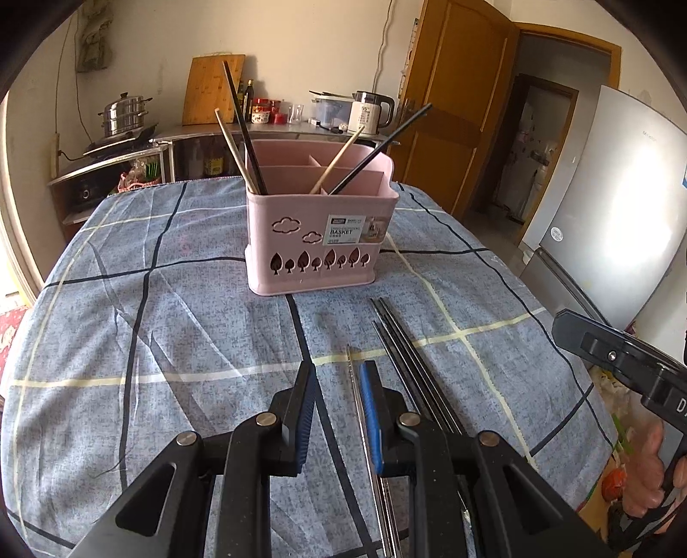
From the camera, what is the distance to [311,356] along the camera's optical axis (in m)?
0.22

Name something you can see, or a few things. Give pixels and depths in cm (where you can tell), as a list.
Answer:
- fridge (621, 214)
- wooden door (451, 119): 121.0 cm
- pink utensil basket (319, 231): 24.1 cm
- silver chopstick (354, 377)

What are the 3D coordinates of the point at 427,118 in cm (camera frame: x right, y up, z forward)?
(49.5, 103.5, 118.3)

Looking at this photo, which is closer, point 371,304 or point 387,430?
point 387,430

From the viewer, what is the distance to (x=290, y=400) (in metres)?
0.09

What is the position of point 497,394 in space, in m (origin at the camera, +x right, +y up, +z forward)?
(0.160, -0.096, 0.222)

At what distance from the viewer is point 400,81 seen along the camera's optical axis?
1267 mm

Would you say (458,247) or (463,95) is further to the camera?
(463,95)

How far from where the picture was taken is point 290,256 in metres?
0.25

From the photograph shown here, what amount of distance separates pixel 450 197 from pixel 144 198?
1.80 metres

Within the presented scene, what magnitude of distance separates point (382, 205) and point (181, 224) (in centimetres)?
29.6

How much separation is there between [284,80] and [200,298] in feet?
5.06

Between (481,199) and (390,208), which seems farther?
(481,199)

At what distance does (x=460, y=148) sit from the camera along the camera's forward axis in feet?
4.51

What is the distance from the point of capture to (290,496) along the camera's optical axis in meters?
0.14

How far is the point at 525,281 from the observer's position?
877 millimetres

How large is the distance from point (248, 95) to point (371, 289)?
1470mm

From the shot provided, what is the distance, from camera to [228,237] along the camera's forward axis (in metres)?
0.32
